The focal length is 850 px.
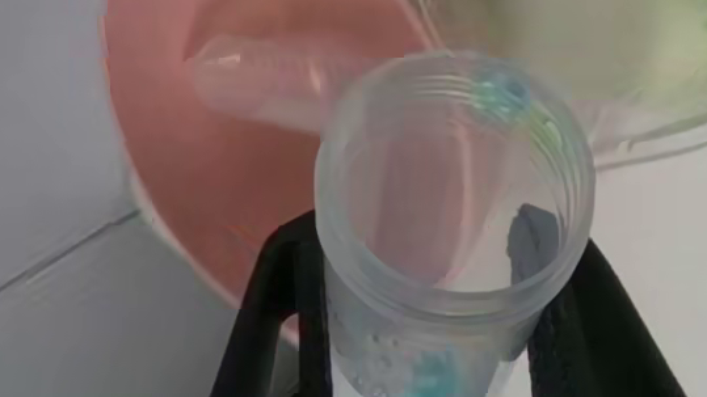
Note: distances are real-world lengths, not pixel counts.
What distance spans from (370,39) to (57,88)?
0.16 metres

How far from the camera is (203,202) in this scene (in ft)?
1.07

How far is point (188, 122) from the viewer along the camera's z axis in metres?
0.33

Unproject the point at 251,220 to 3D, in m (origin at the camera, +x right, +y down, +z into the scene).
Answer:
(-0.039, 0.009, 0.329)

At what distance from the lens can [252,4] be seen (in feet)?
1.01

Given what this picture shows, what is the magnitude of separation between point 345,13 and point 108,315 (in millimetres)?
282

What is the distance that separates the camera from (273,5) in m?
0.31

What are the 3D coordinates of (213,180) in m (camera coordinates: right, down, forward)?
(-0.054, -0.007, 0.329)

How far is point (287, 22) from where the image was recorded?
31.1cm

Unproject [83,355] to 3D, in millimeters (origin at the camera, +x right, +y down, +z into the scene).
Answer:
(-163, 95, 505)

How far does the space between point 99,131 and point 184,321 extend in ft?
0.68

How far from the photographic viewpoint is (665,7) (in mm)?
257

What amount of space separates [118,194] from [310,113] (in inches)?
7.88

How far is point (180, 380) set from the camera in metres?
0.63

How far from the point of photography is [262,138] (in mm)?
338

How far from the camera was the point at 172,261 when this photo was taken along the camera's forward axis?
1.756 feet

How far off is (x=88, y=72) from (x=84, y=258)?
0.375 ft
